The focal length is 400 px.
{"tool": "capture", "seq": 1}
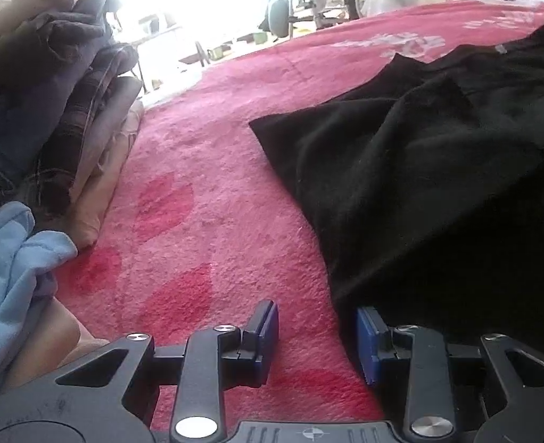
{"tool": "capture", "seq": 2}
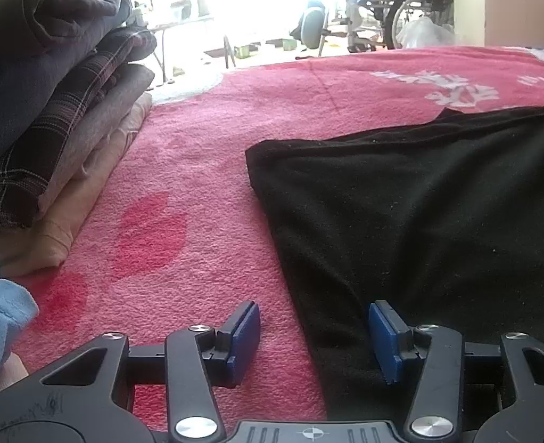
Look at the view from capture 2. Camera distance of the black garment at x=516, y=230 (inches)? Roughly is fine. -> 6 inches
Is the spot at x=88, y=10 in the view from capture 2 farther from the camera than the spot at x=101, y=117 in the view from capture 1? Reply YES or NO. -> NO
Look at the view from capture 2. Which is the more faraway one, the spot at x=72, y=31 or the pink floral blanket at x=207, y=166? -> the pink floral blanket at x=207, y=166
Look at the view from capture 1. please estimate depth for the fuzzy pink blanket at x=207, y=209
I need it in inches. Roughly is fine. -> 9 inches
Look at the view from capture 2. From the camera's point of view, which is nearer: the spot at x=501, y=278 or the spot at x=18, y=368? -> the spot at x=18, y=368
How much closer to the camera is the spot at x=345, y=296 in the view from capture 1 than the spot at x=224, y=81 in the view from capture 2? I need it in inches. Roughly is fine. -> 11 inches
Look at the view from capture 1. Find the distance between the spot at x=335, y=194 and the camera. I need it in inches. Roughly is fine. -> 8 inches
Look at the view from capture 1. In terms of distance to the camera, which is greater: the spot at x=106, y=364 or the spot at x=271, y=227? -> the spot at x=271, y=227
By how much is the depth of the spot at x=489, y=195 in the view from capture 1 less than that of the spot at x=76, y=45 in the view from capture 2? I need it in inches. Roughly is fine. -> 1 inch
